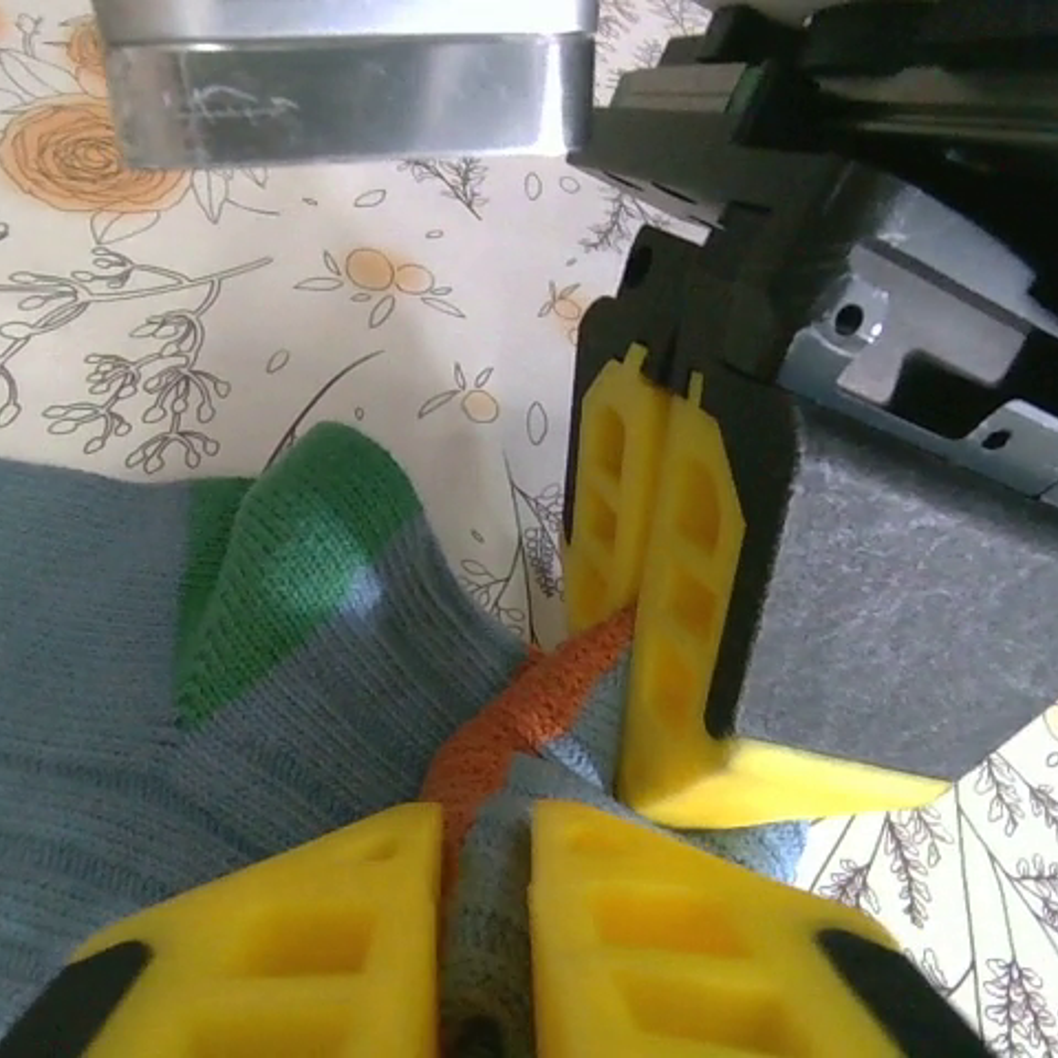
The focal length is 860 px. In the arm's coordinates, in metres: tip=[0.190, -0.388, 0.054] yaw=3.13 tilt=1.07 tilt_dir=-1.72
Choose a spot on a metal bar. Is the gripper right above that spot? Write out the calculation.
Metal bar: at (338, 91)
Where the gripper would land: (482, 844)
Offset right in the picture ≈ -0.024 m
Offset up in the picture ≈ 0.037 m
Picture right, in the arm's axes = (cos(yaw), sin(yaw)) = (cos(3.13), sin(3.13)) = (-1.000, 0.012)
Picture up, in the arm's axes = (-sin(yaw), cos(yaw)) = (-0.012, -1.000)
Move = offset right × picture right + offset up × picture up = -0.024 × (-1.000, 0.012) + 0.037 × (-0.012, -1.000) = (0.024, -0.037) m
Target = tip + move = (0.190, -0.388) + (0.024, -0.037) = (0.214, -0.425) m
Length of the move = √(0.024² + (-0.037)²) = 0.044 m
Lined up (within 0.02 m)? 0.044 ≥ 0.02, so no
